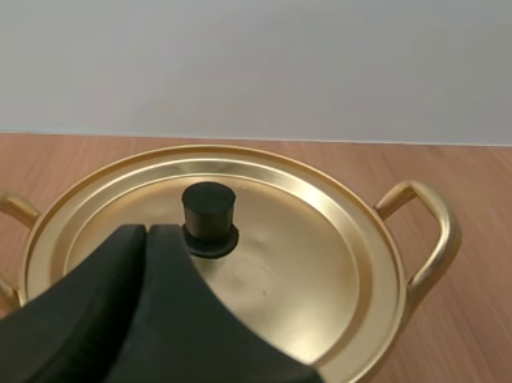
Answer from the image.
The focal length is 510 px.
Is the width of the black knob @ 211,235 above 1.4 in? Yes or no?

no

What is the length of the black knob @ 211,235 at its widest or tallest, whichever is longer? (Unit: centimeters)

3.3 cm end to end.

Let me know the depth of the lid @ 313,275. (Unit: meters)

It's roughly 0.216 m from the lens.

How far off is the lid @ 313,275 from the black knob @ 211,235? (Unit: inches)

Estimated: 1.8 in.

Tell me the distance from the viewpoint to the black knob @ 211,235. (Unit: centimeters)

That's 21.6 cm.

